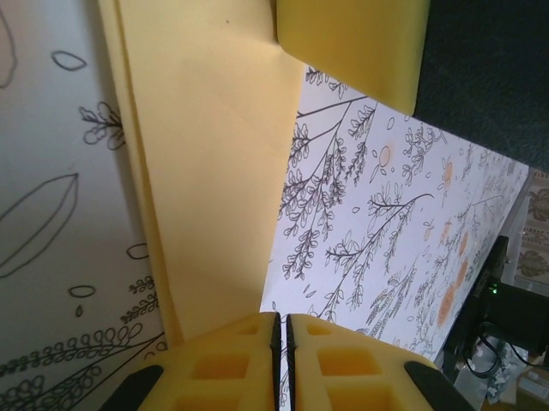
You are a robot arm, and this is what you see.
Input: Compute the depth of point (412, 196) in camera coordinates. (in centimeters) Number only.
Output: 17.5
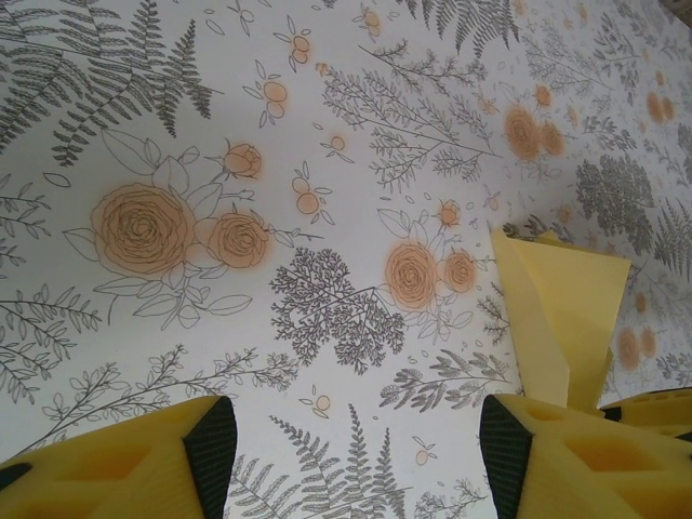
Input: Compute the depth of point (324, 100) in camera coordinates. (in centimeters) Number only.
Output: 23.8
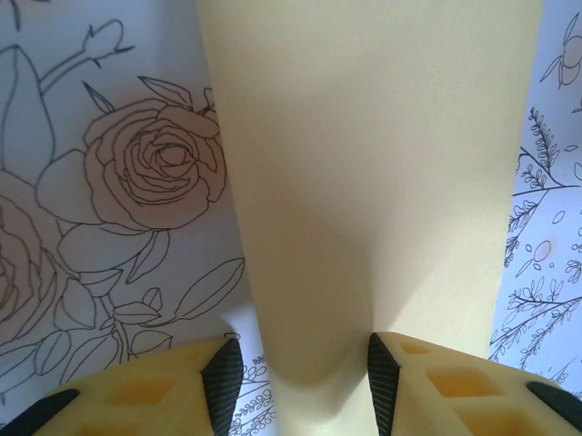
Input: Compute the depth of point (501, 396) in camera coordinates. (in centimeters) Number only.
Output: 6.0
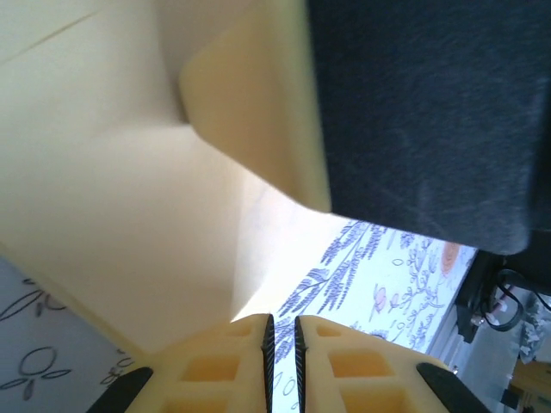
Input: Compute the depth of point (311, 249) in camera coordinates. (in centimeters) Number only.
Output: 12.2
